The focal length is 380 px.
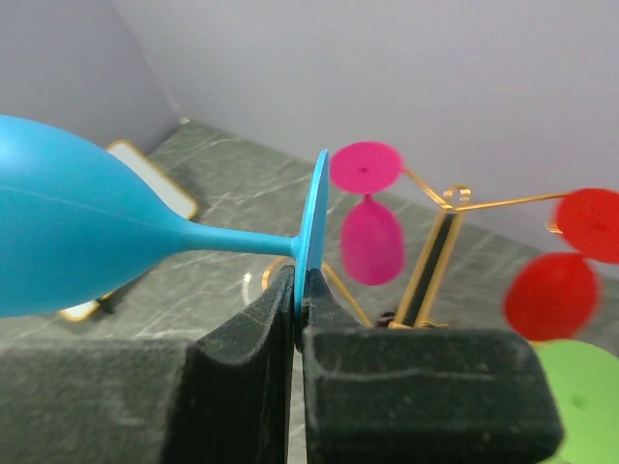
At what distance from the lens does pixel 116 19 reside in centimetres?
79.0

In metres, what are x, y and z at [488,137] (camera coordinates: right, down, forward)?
(0.229, -0.122, 0.502)

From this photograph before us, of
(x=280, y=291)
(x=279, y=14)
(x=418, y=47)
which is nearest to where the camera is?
(x=280, y=291)

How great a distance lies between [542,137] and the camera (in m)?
0.457

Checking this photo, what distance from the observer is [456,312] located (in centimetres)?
56.5

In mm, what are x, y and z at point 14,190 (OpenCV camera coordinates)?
(-96, -12, 119)

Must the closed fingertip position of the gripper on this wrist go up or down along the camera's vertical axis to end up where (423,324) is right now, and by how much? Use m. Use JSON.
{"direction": "down", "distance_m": 0.055}

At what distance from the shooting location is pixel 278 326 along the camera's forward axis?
90mm

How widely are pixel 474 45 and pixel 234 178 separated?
21.36 inches

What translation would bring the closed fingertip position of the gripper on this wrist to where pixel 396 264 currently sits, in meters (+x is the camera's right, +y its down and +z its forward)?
(0.099, 0.026, 0.310)

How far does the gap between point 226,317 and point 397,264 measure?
316mm

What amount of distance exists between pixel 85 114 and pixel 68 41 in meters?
0.143

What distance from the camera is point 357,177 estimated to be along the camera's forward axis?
373 millimetres

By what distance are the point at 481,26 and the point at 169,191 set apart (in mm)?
597

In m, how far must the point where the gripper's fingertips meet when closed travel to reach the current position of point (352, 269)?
0.329

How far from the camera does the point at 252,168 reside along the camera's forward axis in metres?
0.829

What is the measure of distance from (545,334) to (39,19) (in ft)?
3.075

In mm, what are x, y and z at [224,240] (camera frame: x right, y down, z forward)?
(-36, 4, 149)

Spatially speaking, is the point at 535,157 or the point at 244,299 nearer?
the point at 535,157

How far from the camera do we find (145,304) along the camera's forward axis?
0.674 meters

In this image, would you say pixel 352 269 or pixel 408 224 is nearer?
pixel 352 269

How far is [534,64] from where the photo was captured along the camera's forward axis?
1.312 ft

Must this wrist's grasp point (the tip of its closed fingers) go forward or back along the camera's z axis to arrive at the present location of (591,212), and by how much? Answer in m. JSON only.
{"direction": "forward", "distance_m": 0.160}

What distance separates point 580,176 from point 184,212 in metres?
0.649

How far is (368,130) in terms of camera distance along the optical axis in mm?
630

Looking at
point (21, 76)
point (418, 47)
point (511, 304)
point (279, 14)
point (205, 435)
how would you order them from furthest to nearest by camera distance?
point (21, 76) > point (279, 14) > point (418, 47) > point (511, 304) > point (205, 435)

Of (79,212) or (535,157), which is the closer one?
(79,212)
